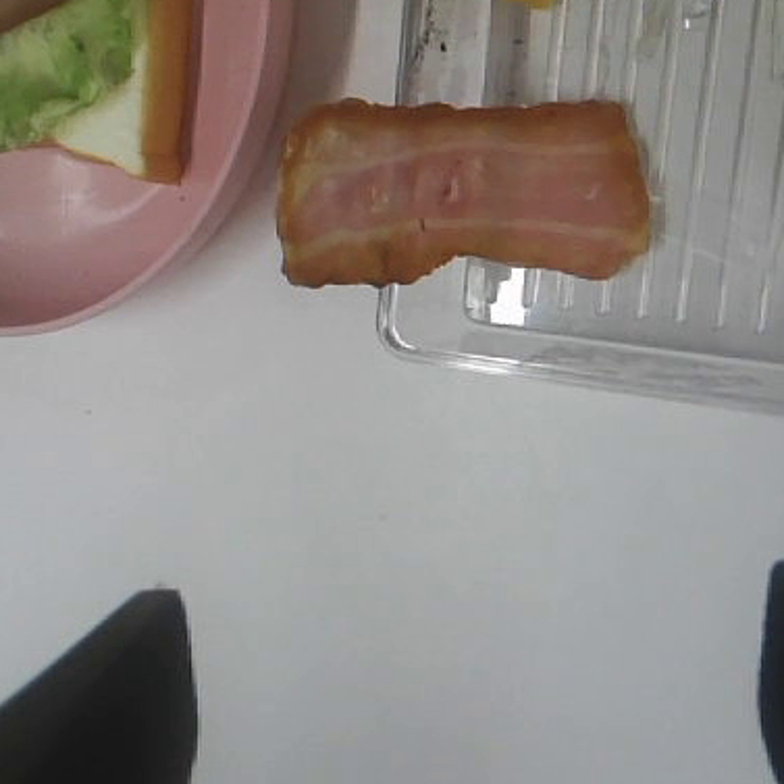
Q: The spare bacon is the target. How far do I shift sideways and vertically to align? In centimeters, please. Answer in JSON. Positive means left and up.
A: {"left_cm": -0.5, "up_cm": 1.8}
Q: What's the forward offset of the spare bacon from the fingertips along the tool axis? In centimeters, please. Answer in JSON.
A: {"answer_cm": 18.6}
